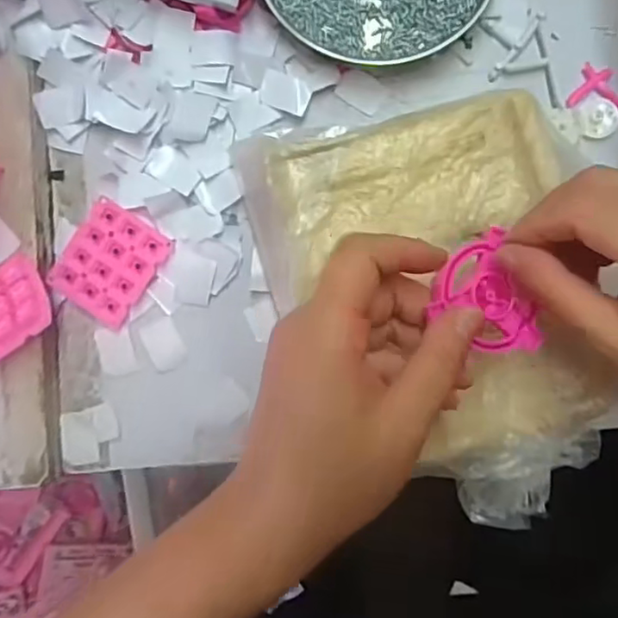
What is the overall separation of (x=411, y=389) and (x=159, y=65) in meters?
0.230

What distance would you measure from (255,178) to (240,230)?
0.128 feet

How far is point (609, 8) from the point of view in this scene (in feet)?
1.054

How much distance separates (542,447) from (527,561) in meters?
0.124

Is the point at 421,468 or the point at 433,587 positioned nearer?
the point at 421,468

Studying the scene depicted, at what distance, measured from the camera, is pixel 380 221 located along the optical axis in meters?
0.318

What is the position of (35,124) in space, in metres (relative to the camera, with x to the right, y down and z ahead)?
(-0.156, -0.107, 0.347)

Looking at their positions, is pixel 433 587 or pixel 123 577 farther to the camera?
pixel 433 587

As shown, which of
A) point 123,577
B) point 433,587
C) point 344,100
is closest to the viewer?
point 123,577

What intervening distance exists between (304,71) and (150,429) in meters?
0.223

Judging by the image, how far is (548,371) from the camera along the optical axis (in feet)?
1.037

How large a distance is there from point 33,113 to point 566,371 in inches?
12.89

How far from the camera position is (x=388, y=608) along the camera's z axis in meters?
0.417

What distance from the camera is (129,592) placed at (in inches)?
10.95

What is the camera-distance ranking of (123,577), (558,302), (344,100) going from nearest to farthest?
(558,302) < (123,577) < (344,100)

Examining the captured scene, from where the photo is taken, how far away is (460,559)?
1.356 feet

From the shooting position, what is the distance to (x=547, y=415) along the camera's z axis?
0.314 metres

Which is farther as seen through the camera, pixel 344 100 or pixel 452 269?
pixel 344 100

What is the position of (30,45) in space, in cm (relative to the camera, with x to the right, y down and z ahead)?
(-16.0, -15.3, 34.1)

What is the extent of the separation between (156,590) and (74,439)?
0.131 meters

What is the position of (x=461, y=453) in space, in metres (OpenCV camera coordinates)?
(0.076, 0.069, 0.310)

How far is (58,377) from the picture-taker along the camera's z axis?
368 millimetres

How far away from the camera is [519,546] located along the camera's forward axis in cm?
40.4
